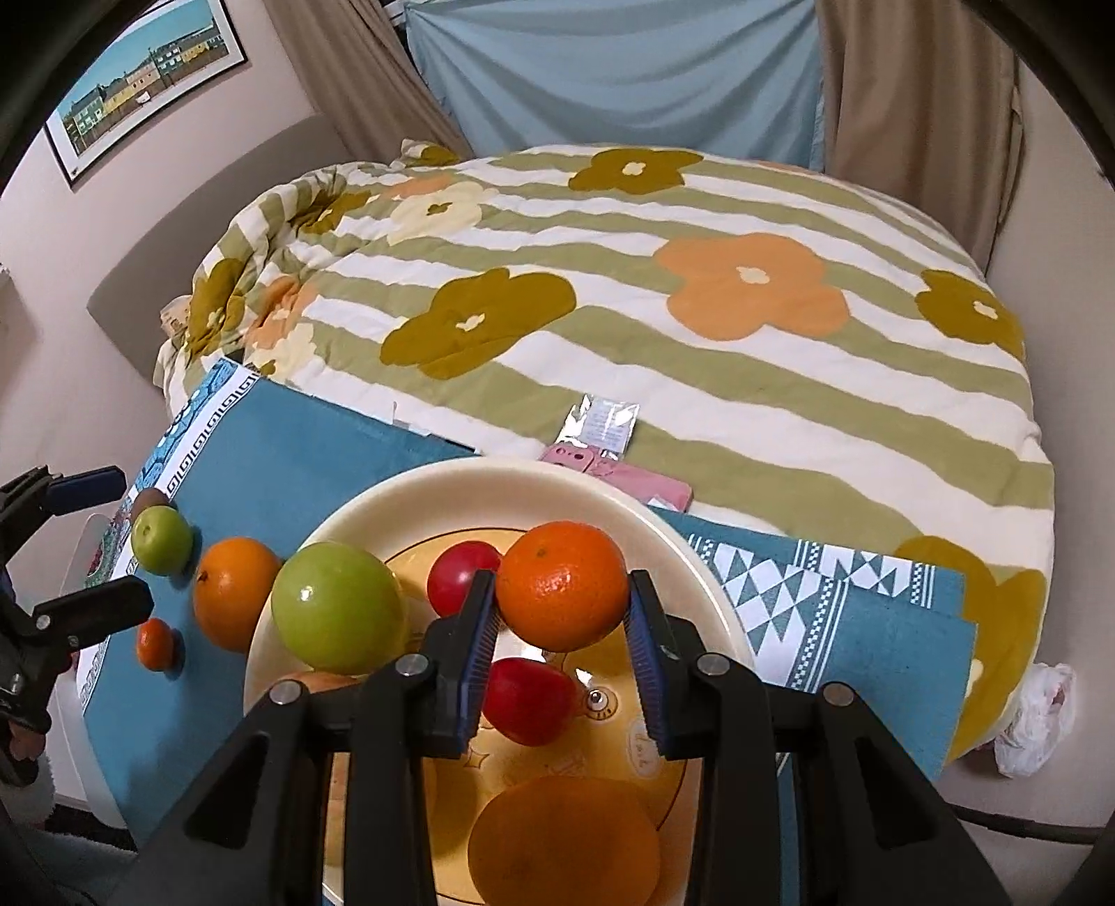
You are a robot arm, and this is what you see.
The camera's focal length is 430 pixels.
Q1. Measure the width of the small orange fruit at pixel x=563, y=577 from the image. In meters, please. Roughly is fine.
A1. 0.03 m.

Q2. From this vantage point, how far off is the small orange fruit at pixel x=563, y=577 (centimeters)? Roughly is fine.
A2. 10 cm.

